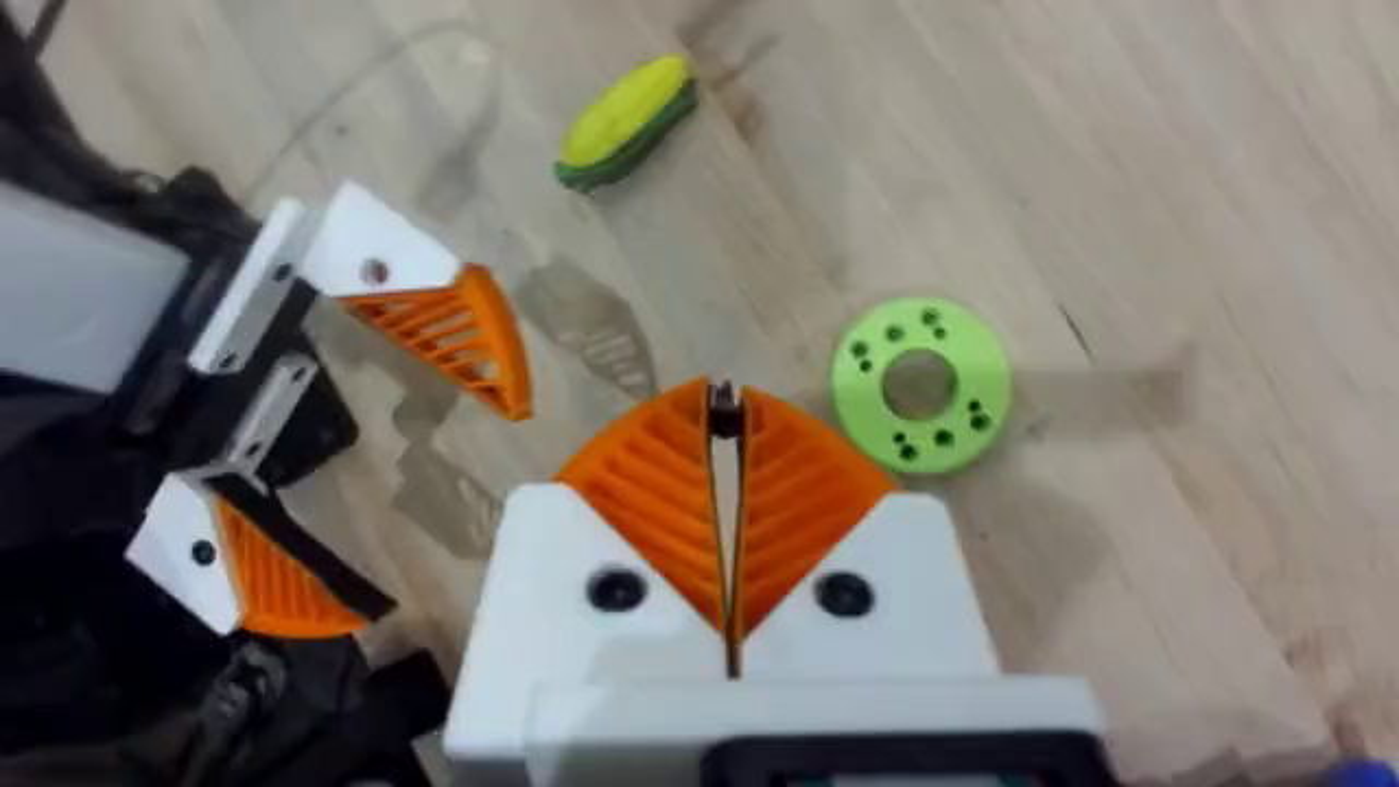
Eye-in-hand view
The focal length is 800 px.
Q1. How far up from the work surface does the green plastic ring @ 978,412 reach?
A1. 0.020 m

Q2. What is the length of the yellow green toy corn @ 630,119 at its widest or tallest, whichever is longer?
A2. 0.088 m

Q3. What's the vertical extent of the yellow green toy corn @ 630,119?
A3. 0.029 m

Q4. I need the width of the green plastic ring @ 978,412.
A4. 0.087 m

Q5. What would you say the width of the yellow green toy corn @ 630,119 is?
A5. 0.037 m

